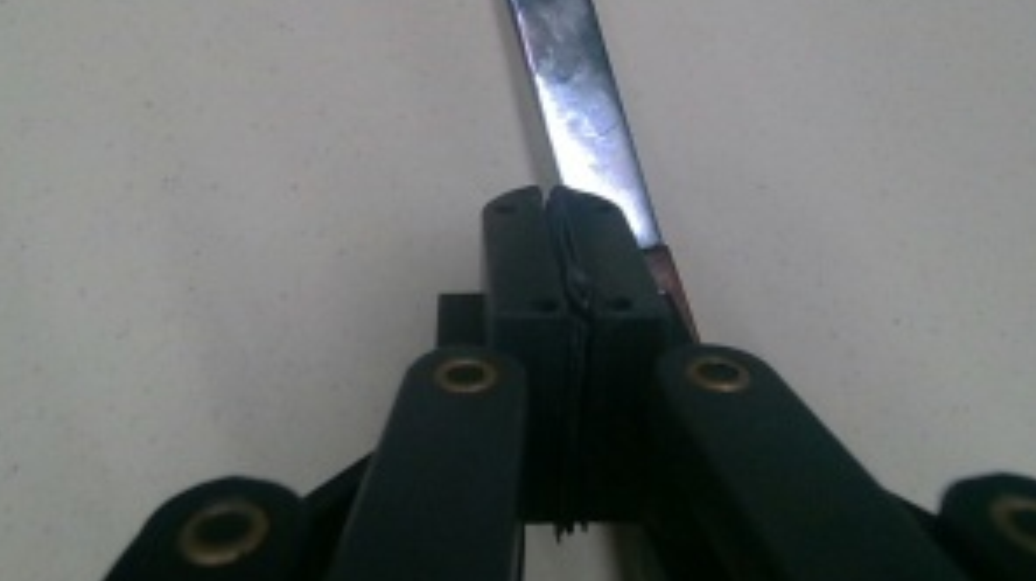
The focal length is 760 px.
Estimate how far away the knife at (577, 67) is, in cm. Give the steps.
Real span ≈ 1.4 cm
Opposite edges: (533, 82), (606, 58)
Span in pixels = sqrt((606 - 533)^2 + (82 - 58)^2) = 77 px
Depth = focal length * real span / span in pixels = 760 * 1.4 / 77 = 13.8 cm
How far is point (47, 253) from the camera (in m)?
0.109
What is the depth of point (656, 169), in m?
0.125
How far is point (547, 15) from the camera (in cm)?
13.4
